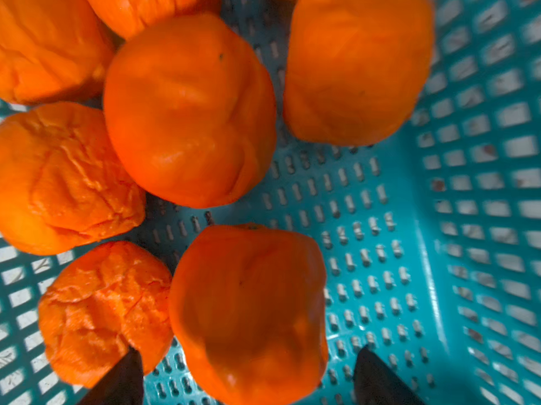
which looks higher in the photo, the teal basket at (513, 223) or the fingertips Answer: The teal basket at (513, 223)
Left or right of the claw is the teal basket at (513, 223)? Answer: Right
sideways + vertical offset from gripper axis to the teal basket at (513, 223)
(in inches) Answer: Right 3.9in, up 1.4in
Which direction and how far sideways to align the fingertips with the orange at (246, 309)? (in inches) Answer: Left 0.1in
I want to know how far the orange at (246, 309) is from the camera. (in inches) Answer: 3.6in
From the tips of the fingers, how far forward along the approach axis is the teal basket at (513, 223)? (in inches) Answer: 1.3in
